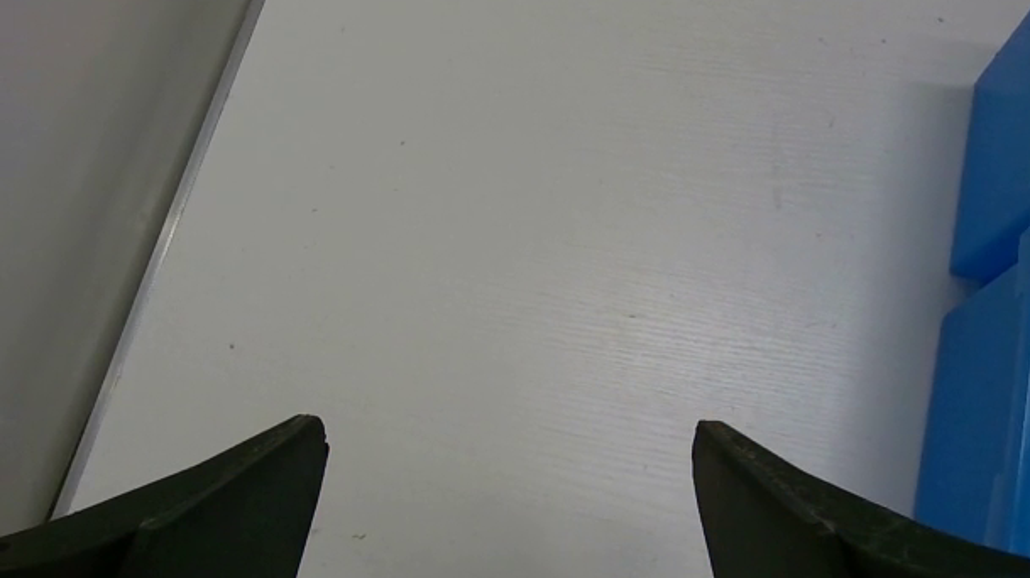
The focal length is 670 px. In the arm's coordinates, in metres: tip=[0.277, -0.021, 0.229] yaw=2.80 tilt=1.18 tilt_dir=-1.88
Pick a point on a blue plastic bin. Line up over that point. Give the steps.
Blue plastic bin: pixel (1002, 463)
Spot straight below the gripper: (554, 506)
Gap right in the picture ≈ 0.176 m
Gap up in the picture ≈ 0.007 m
Picture right, in the arm's axes = (cos(yaw), sin(yaw)) = (cos(2.80), sin(2.80)) = (-0.942, 0.335)
Picture up, in the arm's axes = (-sin(yaw), cos(yaw)) = (-0.335, -0.942)
Move = gap right · picture right + gap up · picture up = 0.176 · (-0.942, 0.335) + 0.007 · (-0.335, -0.942) = (-0.168, 0.052) m
New position = tip + move = (0.277, -0.021) + (-0.168, 0.052) = (0.109, 0.031) m
Length of the move = √((-0.168)² + 0.052²) = 0.176 m
Lined up to begin with (within 0.02 m)? 0.176 ≥ 0.02, so no
